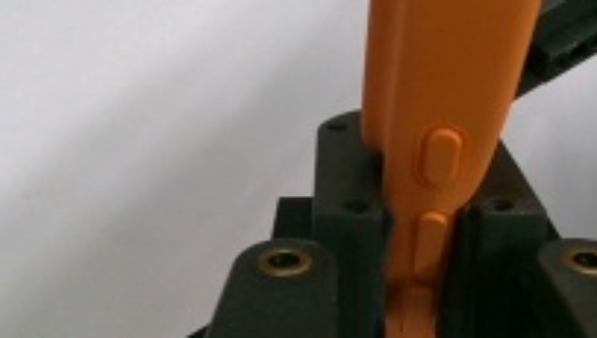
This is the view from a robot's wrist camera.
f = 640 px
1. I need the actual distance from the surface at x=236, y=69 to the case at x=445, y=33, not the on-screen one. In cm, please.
23.3 centimetres
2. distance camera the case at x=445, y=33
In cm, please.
6.9 centimetres
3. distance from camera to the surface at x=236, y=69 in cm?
29.6 centimetres
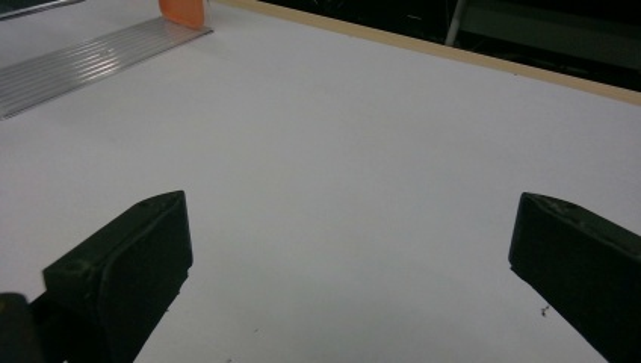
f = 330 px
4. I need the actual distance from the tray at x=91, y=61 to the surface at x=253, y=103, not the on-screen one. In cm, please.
19.8 centimetres
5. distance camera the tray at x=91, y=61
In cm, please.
35.1 centimetres
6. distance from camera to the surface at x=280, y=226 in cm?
20.7 centimetres
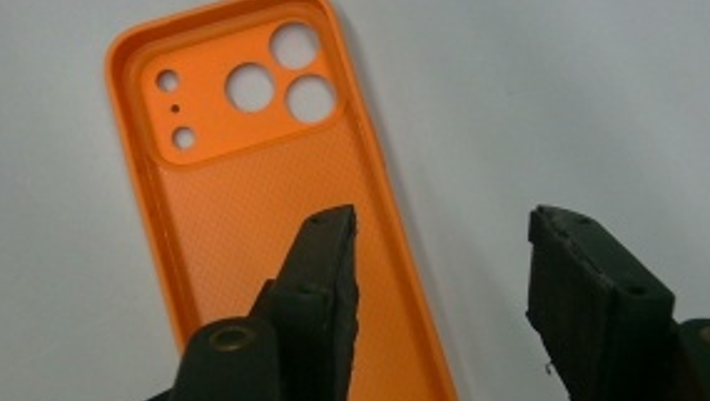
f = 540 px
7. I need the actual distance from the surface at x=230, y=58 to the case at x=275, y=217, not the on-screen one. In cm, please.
5.6 centimetres
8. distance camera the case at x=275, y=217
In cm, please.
17.7 centimetres
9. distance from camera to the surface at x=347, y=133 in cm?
18.0 centimetres
